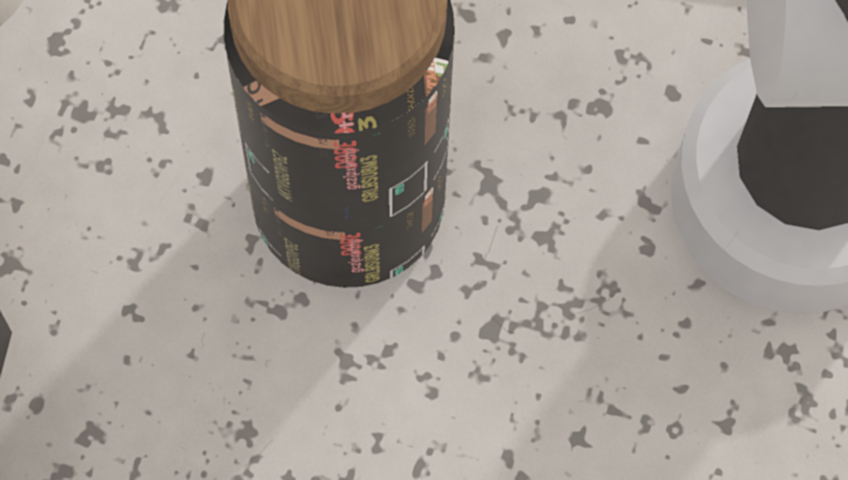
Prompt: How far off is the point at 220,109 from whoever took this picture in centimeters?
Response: 72.3

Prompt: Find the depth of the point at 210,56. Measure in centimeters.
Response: 72.9

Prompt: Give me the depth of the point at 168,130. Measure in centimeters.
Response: 72.0

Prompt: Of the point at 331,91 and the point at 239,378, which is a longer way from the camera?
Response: point at 239,378

